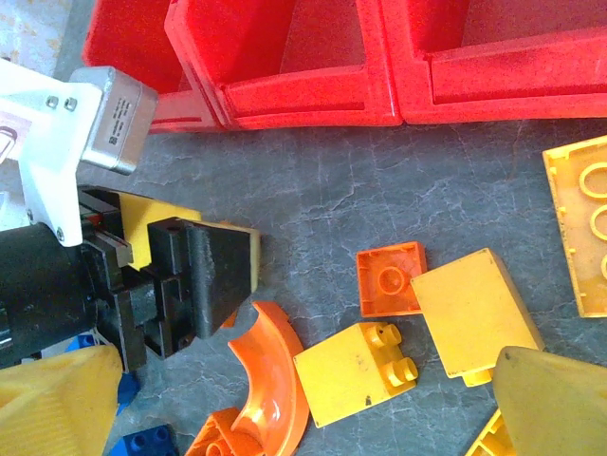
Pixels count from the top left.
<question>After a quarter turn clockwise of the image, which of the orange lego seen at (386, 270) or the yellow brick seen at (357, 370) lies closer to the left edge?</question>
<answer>the yellow brick</answer>
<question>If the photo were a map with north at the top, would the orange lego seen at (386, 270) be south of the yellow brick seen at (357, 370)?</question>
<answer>no</answer>
